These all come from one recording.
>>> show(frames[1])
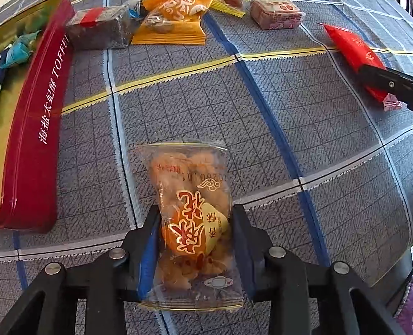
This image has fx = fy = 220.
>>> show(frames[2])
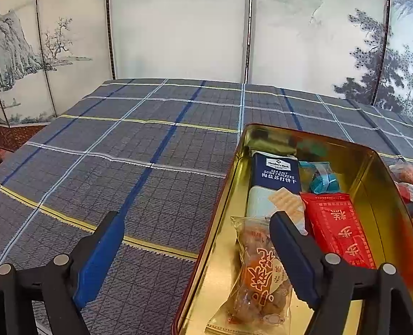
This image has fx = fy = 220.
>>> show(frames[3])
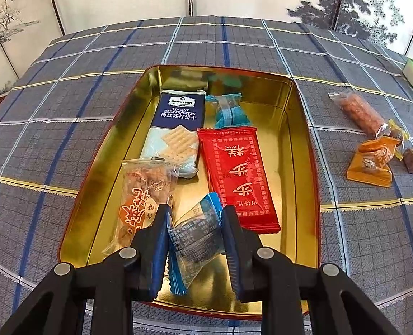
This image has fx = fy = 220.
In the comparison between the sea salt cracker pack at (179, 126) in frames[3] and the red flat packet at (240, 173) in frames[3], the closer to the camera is the red flat packet.
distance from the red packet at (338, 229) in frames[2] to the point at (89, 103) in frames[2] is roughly 51.0 cm
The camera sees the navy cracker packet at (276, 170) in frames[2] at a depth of 23.2 cm.
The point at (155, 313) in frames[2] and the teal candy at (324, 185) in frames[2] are 19.7 cm apart.
